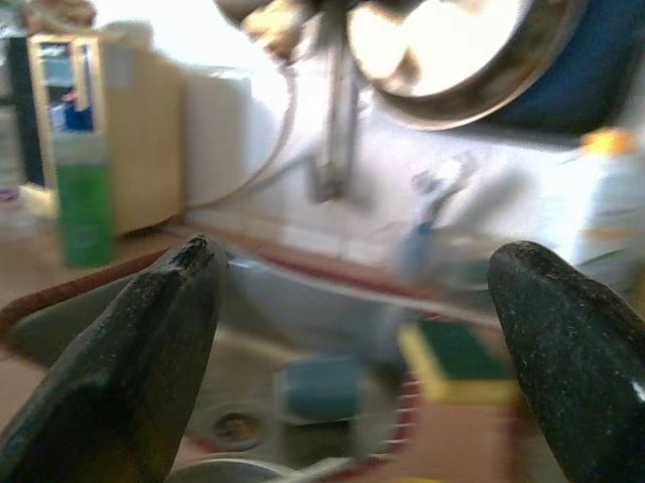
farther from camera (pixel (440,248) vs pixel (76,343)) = pixel (440,248)
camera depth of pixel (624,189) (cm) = 39
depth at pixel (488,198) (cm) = 52
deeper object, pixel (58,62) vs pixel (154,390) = pixel (58,62)
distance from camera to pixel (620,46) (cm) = 40
